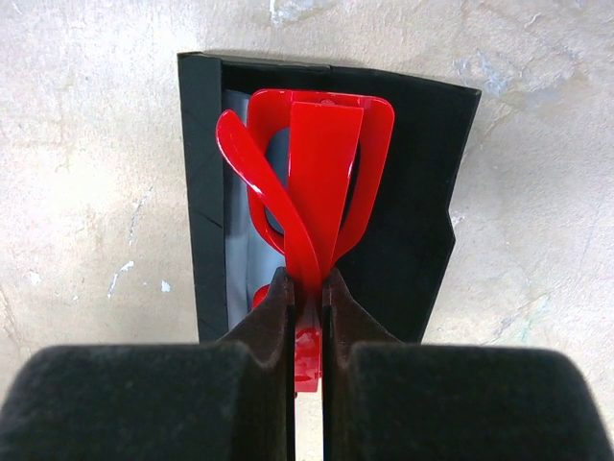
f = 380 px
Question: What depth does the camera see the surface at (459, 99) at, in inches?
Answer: 5.1 inches

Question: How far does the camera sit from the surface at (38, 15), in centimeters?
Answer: 14.3 centimeters

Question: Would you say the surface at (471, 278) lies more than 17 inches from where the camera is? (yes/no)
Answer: No

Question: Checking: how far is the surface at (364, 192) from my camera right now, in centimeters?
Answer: 12.3 centimeters

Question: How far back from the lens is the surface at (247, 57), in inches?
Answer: 5.8 inches

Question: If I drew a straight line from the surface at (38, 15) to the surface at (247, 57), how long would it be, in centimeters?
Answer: 8.1 centimeters

